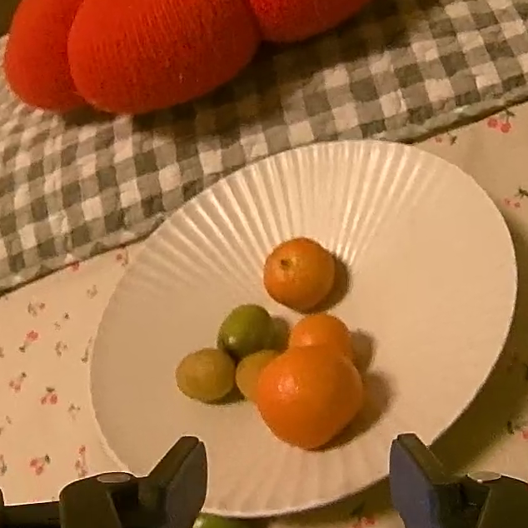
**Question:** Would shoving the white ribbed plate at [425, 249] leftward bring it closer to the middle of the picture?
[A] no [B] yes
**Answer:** [B]

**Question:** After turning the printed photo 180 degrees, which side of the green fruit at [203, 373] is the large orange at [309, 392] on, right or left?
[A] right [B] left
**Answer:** [B]

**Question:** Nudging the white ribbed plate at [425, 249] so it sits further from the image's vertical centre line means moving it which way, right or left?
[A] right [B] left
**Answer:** [A]

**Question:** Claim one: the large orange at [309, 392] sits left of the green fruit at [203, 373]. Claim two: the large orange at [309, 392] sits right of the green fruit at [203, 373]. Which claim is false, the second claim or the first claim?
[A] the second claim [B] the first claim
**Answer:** [B]

